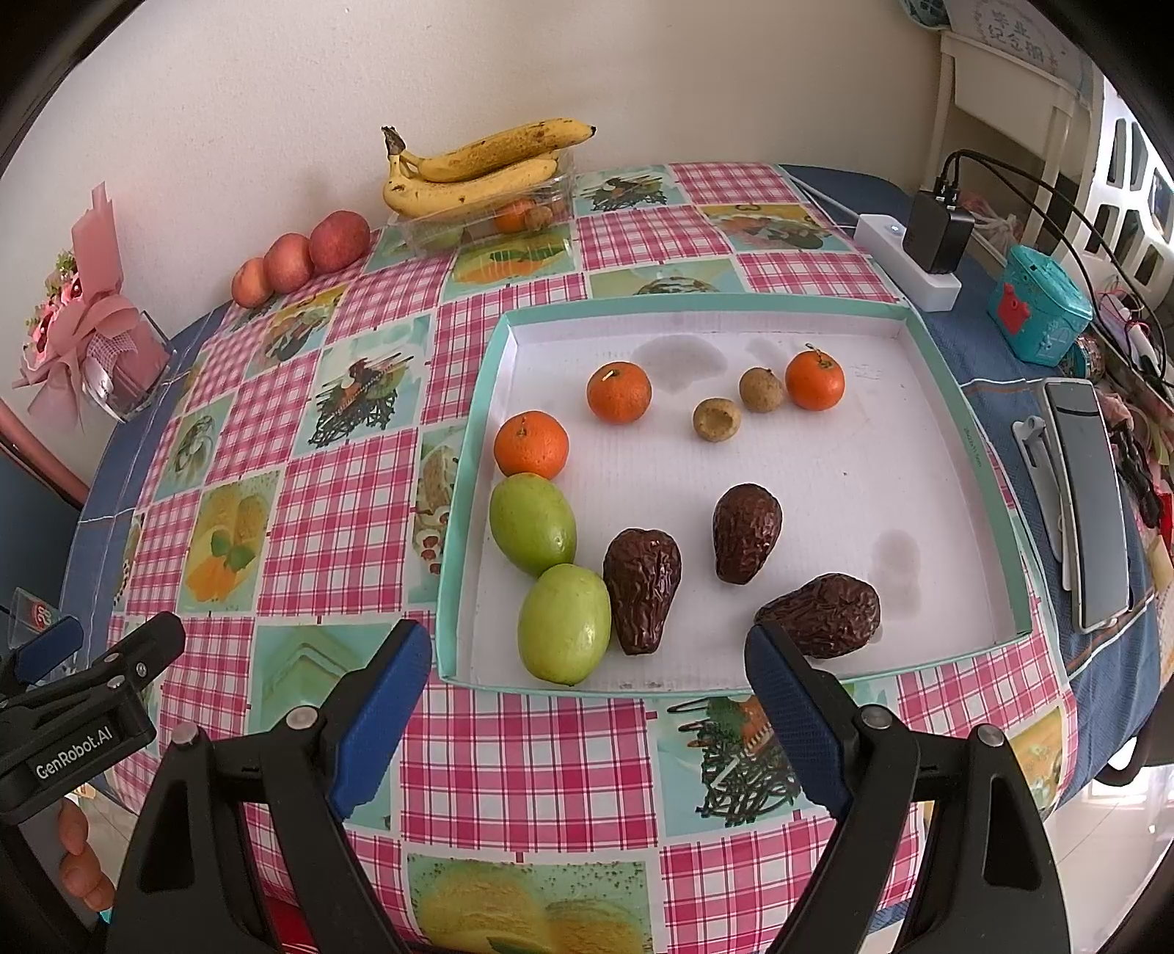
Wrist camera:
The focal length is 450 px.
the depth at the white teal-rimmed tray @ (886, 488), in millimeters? Roughly 213 millimeters.
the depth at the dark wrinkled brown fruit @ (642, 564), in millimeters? Roughly 189 millimeters.
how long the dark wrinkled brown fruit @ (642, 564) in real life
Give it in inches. I make the dark wrinkled brown fruit @ (642, 564) about 2.1 inches.
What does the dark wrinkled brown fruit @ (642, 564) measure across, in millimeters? Best guess: 29 millimeters.
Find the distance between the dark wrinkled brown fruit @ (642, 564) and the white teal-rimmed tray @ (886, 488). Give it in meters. My estimate is 0.152 meters.
